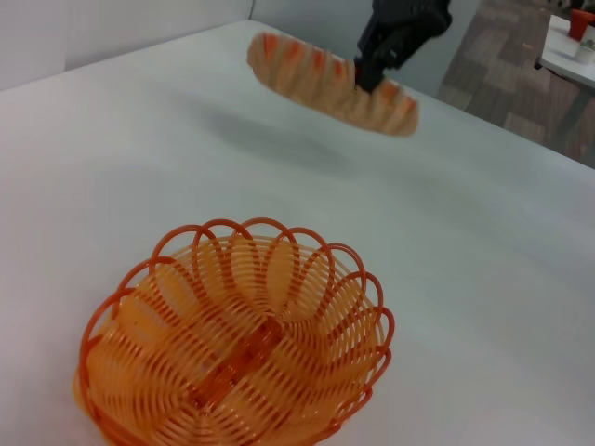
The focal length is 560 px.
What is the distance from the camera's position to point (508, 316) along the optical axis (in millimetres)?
426

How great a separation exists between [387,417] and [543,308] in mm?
202

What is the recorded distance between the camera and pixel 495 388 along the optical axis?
35.8 cm

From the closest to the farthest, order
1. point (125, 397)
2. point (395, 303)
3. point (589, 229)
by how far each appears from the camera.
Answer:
point (125, 397)
point (395, 303)
point (589, 229)

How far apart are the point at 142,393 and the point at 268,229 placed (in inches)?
7.10

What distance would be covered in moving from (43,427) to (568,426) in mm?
297

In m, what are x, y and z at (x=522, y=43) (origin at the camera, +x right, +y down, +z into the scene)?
(1.752, -1.388, 4.330)

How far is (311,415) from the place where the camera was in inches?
10.61

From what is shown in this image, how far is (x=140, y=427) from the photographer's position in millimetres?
252

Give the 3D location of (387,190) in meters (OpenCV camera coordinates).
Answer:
(0.091, -0.034, 0.534)

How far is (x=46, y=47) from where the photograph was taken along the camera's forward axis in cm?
49.8

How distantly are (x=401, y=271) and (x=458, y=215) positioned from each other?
0.136 meters

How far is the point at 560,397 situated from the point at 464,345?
0.218 ft

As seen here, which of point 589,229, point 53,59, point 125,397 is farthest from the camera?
point 589,229

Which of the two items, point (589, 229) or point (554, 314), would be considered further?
point (589, 229)

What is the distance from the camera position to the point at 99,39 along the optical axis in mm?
558

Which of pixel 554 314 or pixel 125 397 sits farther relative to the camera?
pixel 554 314

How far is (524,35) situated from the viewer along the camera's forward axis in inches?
180.12

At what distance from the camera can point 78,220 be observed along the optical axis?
0.371 metres

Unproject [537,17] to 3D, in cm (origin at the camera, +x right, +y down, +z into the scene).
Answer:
(229.3, -195.0, 532.1)

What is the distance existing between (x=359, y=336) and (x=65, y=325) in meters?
0.157

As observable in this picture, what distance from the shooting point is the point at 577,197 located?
65.9cm

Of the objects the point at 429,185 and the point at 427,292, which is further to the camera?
the point at 429,185
